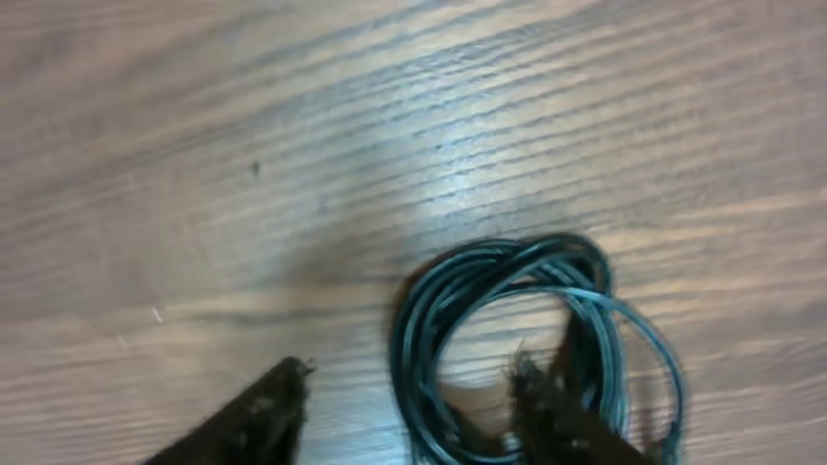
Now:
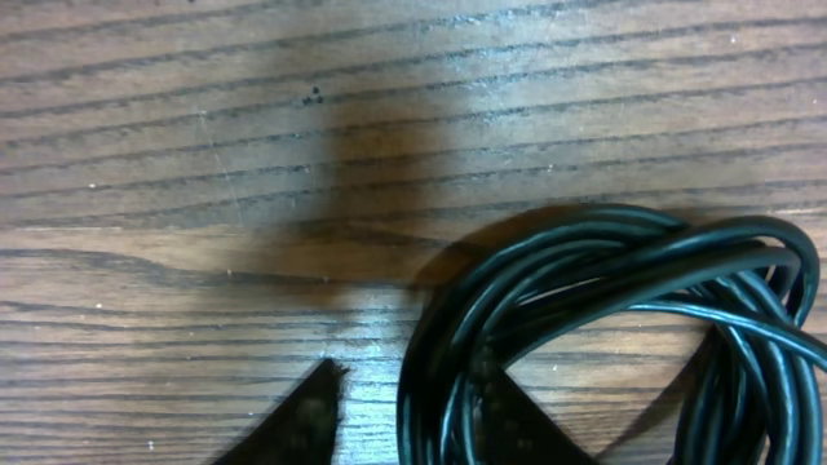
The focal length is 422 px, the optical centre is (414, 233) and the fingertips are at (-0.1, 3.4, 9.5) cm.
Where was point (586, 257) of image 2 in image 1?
[478, 270]
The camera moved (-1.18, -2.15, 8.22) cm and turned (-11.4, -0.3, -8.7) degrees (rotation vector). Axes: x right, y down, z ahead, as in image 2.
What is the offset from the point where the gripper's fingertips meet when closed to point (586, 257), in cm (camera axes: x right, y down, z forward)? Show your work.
Match in image 1: (478, 270)
Lens distortion: small
With the camera's turn undone = (478, 270) rotated by (11.4, 0.3, 8.7) degrees = (480, 196)
Shift in x = 480 - 586 = -106 px
Pixels from centre = 480 - 414 = 66 px
Depth = (focal length * move right - pixels from centre * move ahead) / shift = (422 * (-1.18) - 66 * 8.22) / (-106) = (-497.96 - 542.52) / (-106) = -1040.48 / (-106) = 9.8 cm
Right of the camera = (x - centre x) * depth / focal length = (586 - 414) * 9.8 / 422 = 4.0 cm
Down from the camera = (y - centre y) * depth / focal length = (257 - 233) * 9.8 / 422 = 0.6 cm
Offset = (right, down, depth) - fingertips = (4.0, 0.6, 9.8) - (-0.1, 3.4, 9.5) = (4.1, -2.8, 0.3) cm
Between the fingers? no
